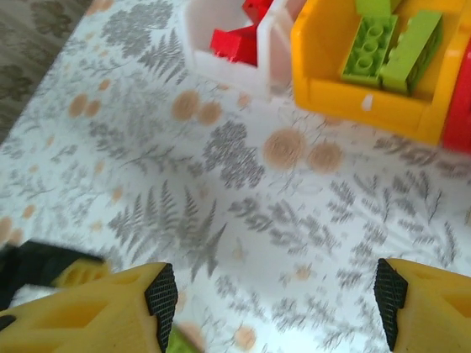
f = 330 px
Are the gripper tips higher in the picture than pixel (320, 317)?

Yes.

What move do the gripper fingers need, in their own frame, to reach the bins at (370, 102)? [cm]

Should be 7.3 centimeters right, 0.1 centimeters up and 16.5 centimeters forward.

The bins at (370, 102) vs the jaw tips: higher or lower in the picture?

The bins at (370, 102) is higher in the picture.

